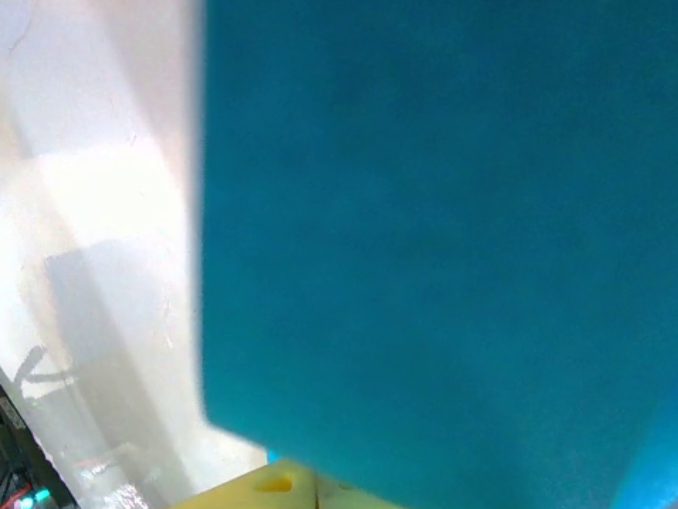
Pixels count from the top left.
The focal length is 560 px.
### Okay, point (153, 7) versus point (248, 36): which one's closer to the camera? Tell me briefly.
point (248, 36)

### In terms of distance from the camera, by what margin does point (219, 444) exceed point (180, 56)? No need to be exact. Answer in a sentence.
Point (219, 444) is 4 centimeters farther back.

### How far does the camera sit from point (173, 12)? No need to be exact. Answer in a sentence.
It's 8 centimeters away.

